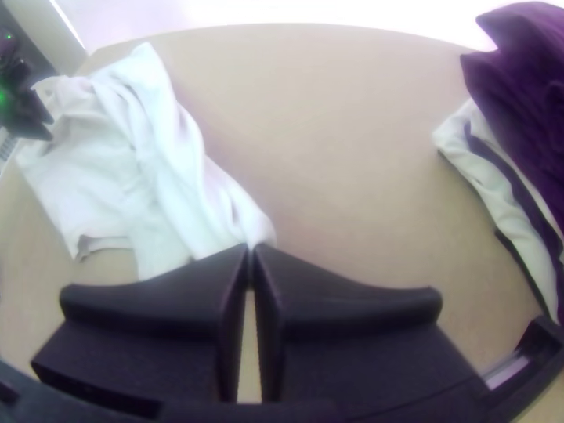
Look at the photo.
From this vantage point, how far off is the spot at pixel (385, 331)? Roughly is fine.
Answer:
Roughly 0.04 meters.
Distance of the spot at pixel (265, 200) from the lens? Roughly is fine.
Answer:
Roughly 0.25 meters.
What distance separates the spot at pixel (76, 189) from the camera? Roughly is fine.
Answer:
Roughly 0.27 meters.
